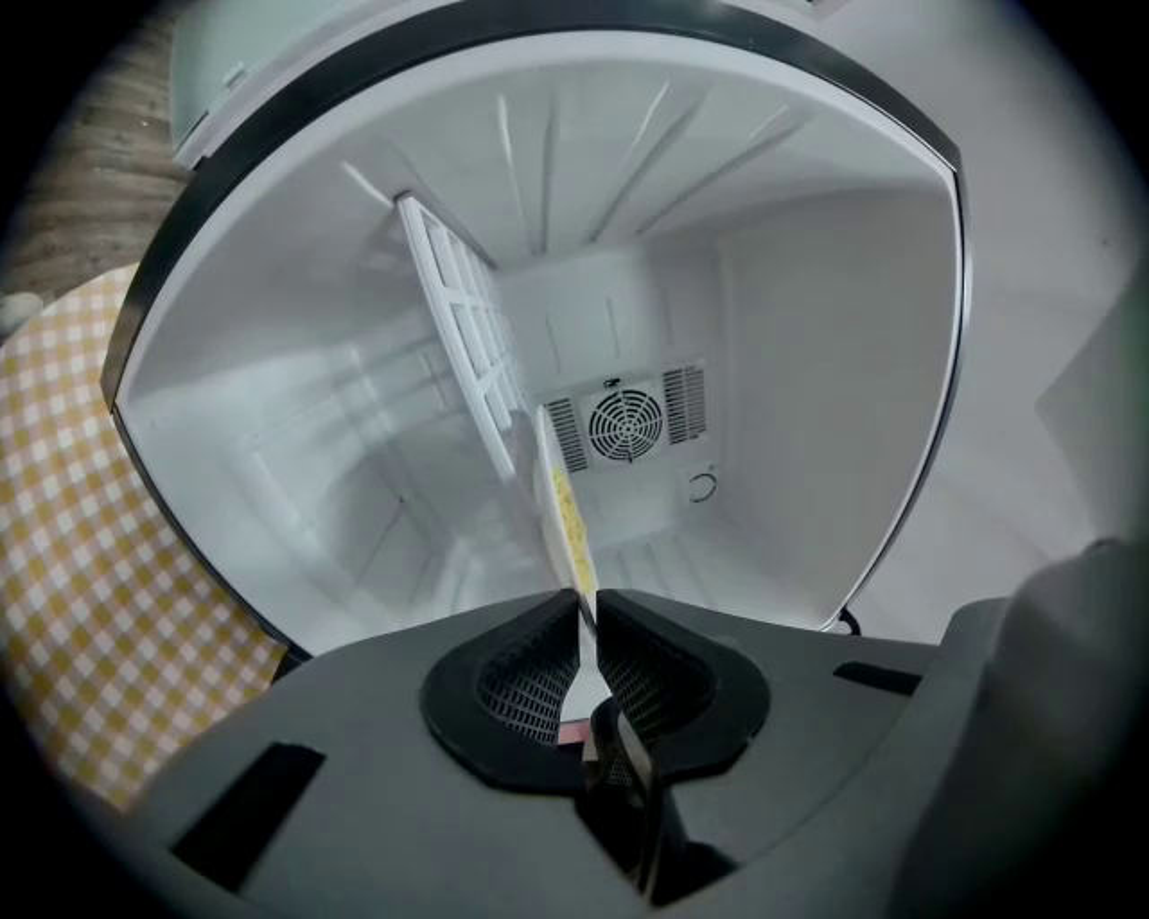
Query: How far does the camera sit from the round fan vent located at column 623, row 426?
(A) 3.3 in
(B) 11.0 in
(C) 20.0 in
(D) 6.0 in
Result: (B) 11.0 in
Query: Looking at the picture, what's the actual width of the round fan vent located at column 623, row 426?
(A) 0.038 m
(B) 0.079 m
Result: (B) 0.079 m
